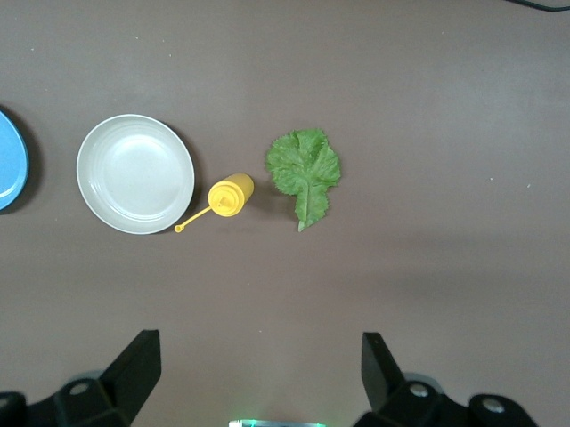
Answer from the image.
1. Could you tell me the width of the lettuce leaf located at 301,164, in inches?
~4.2 inches
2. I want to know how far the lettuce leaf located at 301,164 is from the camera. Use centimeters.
~56.3 centimeters
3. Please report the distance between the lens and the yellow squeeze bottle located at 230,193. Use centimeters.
~43.6 centimeters
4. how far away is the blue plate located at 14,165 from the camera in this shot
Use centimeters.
~57.9 centimeters
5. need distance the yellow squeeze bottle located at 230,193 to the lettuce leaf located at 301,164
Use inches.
~6.6 inches
